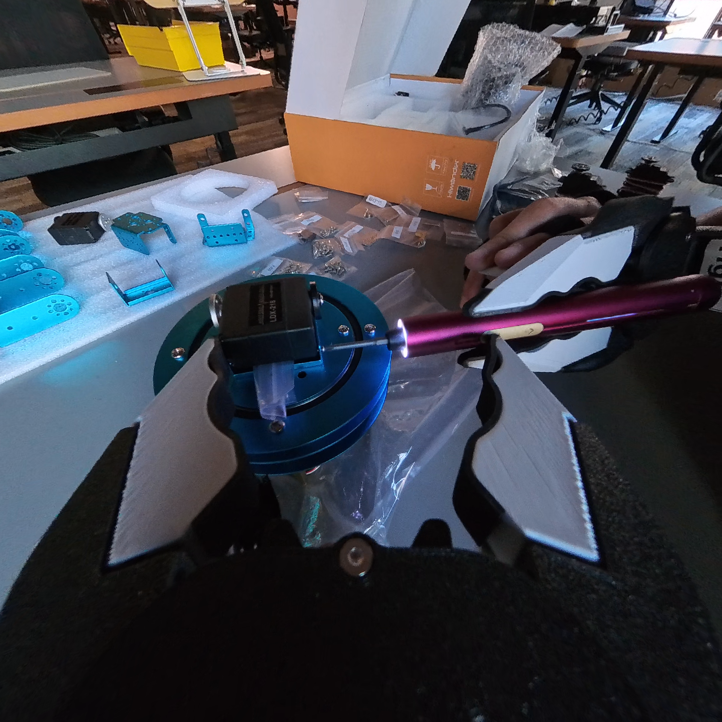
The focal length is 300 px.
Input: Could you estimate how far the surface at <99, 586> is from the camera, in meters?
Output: 0.051 meters
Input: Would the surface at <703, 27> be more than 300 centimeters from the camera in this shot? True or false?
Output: True
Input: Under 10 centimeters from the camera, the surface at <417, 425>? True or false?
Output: False
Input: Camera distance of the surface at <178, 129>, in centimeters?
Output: 96.4 centimeters
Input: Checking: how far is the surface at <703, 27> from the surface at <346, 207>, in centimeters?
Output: 626.9 centimeters
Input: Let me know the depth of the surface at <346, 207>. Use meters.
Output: 0.417 meters
